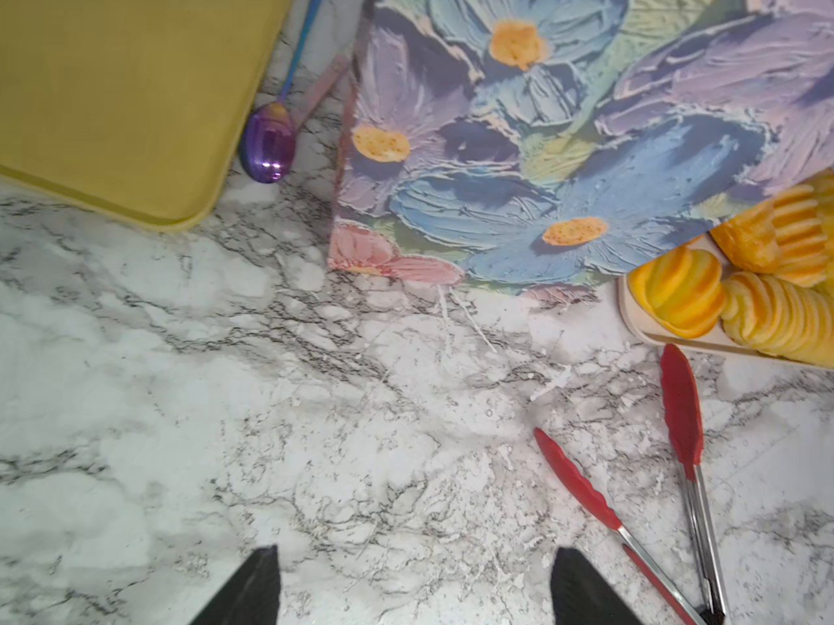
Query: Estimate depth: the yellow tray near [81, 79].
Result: around 30.1 centimeters
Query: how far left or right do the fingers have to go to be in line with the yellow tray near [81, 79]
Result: left: 22.8 centimeters
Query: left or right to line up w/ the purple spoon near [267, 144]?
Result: left
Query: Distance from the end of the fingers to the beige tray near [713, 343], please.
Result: around 42.4 centimeters
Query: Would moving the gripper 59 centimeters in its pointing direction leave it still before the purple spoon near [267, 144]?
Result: no
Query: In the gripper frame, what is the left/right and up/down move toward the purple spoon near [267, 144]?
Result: left: 10.2 centimeters, up: 5.4 centimeters
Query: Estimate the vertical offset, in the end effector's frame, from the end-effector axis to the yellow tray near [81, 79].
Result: up: 9.4 centimeters
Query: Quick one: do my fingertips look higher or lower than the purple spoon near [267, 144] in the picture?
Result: lower
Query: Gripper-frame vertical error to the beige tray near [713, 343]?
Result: down: 11.2 centimeters
